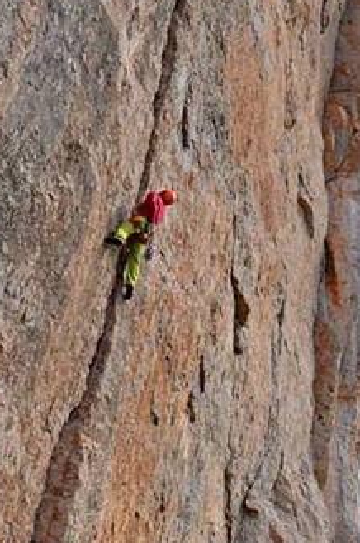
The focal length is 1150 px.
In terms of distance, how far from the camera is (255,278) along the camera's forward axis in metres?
11.9

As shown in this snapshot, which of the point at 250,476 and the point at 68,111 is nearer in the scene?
the point at 68,111

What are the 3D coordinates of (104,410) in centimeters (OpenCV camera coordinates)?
(-56, 103, 850)

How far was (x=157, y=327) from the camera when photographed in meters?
9.49

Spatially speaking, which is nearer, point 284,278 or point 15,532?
point 15,532

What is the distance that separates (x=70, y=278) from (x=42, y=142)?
3.11 ft

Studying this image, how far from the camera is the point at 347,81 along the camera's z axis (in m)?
16.4

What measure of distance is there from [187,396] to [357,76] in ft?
25.7

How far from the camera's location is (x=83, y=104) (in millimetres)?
8162

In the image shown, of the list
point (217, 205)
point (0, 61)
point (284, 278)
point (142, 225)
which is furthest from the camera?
point (284, 278)

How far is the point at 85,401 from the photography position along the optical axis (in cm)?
838

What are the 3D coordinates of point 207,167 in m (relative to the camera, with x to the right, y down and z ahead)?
(0.25, -0.93, 10.53)

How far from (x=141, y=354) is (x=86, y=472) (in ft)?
4.40

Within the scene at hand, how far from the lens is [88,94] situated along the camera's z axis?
821 centimetres

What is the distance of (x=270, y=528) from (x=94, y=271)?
4.64m

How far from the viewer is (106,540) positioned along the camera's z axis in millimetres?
8809

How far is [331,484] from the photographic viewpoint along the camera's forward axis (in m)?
14.2

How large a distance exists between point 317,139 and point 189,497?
6.51m

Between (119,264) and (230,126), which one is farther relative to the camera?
(230,126)

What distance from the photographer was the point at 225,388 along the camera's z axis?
10.9 metres

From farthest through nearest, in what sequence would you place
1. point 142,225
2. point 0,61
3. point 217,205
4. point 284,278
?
point 284,278, point 217,205, point 142,225, point 0,61

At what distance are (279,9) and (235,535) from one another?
5614 millimetres

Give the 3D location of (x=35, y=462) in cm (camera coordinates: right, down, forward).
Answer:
(-98, 130, 779)
